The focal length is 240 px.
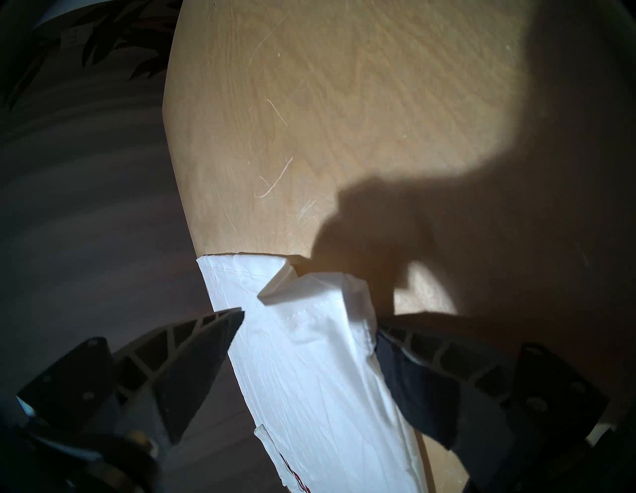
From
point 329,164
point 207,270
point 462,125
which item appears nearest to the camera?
point 462,125

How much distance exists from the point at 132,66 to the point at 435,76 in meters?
1.29

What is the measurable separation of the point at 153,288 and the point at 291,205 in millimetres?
959

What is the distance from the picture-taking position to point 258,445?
1083 mm

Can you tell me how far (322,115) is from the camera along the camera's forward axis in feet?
0.35

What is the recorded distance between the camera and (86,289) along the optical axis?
73.6 centimetres

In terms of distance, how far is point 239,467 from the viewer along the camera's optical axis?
3.340ft

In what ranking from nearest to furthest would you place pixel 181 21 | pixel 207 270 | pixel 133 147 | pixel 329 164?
pixel 329 164, pixel 181 21, pixel 207 270, pixel 133 147

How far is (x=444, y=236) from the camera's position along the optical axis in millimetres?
77

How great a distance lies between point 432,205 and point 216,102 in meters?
0.21

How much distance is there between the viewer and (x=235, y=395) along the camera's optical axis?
1039 millimetres

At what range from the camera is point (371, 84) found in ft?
0.27

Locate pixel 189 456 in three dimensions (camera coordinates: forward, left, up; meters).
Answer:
(0.903, 0.568, -0.964)

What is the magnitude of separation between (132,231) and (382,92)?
103.0 cm

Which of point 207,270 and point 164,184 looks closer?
point 207,270

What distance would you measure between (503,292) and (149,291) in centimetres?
106.0

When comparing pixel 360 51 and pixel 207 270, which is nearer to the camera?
pixel 360 51

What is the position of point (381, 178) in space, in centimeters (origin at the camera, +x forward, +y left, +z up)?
(9.0, -2.6, 2.5)

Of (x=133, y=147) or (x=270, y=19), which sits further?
(x=133, y=147)

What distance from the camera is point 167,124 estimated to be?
1.445 feet

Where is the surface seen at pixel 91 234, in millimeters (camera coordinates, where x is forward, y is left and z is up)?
(752, 800, 36)

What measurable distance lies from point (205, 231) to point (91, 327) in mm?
803

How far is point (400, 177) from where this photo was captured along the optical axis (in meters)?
0.08
